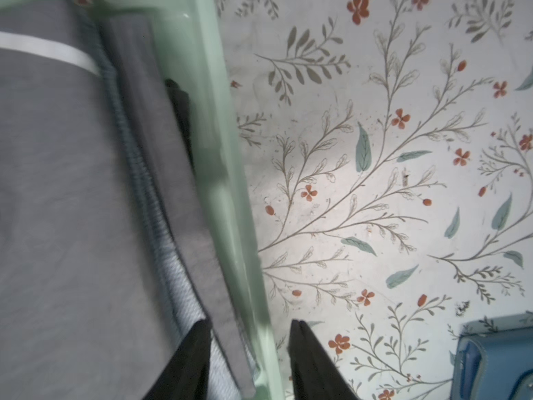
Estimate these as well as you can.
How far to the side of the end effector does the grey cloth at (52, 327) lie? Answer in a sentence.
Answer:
To line the gripper up with the grey cloth at (52, 327), it needs to move 115 mm left.
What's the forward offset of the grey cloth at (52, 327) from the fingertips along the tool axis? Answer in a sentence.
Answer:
Measured along the approach axis, the fingertips are short of the grey cloth at (52, 327) by 23 mm.
